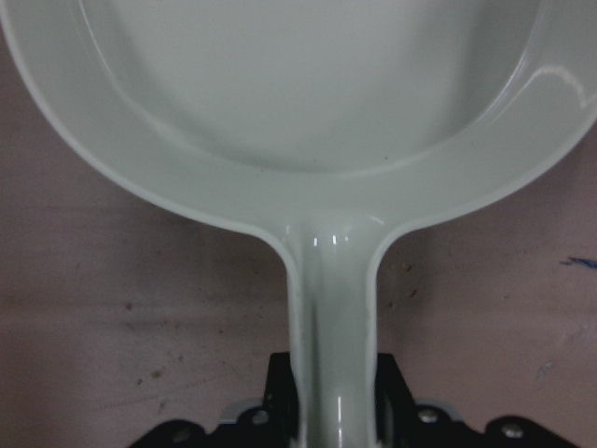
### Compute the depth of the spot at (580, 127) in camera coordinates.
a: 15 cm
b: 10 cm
a

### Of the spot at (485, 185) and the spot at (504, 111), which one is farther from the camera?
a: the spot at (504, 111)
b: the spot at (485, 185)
a

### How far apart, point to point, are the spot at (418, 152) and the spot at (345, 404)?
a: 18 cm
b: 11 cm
b

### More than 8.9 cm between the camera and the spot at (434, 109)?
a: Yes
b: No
a

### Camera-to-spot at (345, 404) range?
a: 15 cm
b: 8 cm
a

